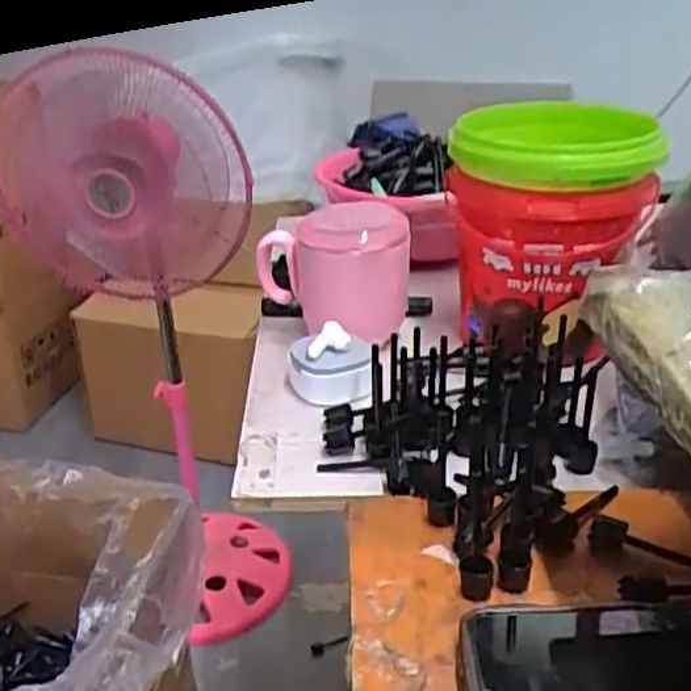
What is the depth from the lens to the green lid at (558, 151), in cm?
52.6
